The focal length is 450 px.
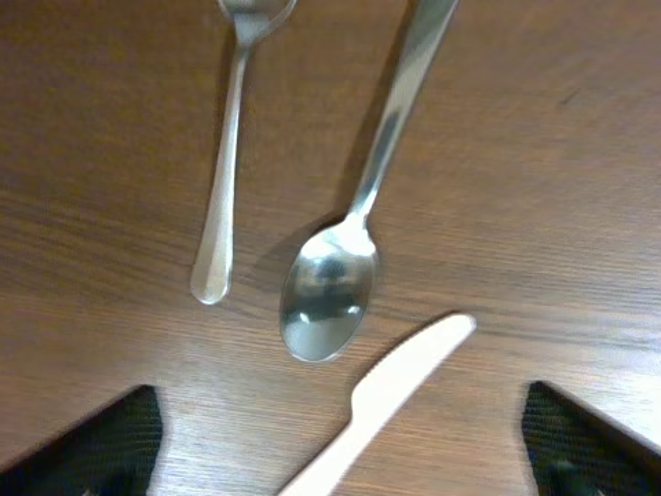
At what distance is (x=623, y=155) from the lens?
0.600 ft

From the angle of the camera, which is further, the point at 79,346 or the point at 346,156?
the point at 79,346

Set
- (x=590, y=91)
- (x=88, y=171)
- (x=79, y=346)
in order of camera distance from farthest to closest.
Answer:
1. (x=79, y=346)
2. (x=88, y=171)
3. (x=590, y=91)

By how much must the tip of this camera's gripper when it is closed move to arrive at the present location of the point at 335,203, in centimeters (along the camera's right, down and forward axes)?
(0.0, -5.5, 11.2)

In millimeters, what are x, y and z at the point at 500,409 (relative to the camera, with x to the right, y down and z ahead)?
(89, 84, 229)

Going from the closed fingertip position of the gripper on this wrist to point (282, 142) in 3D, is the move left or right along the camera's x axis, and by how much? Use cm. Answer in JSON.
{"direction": "left", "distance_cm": 2.4}

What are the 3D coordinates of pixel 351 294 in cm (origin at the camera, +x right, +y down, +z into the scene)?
(1.0, 2.2, 21.5)

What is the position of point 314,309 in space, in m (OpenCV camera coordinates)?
(-0.007, 0.030, 0.217)

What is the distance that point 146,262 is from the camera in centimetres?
23.1

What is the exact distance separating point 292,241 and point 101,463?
14.9 cm

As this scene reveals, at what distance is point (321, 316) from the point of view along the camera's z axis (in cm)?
21.7

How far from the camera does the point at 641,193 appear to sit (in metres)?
0.186

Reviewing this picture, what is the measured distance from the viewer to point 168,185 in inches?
8.54

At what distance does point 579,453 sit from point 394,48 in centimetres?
16.2

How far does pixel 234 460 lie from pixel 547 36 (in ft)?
0.885

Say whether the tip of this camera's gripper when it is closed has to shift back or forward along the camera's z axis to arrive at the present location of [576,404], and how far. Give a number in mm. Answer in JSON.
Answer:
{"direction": "back", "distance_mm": 18}

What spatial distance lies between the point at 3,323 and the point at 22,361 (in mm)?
25

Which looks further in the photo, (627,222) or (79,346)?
(79,346)

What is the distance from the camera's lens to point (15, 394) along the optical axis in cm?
27.3

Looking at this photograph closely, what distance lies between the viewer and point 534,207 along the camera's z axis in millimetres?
195

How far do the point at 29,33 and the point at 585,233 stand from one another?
0.265 metres

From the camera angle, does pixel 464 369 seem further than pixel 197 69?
Yes

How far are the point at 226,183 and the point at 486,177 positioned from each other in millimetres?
119

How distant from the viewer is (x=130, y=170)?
217 millimetres

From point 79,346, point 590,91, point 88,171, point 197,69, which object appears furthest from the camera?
point 79,346

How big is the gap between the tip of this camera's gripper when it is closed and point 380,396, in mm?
149

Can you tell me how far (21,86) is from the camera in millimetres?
212
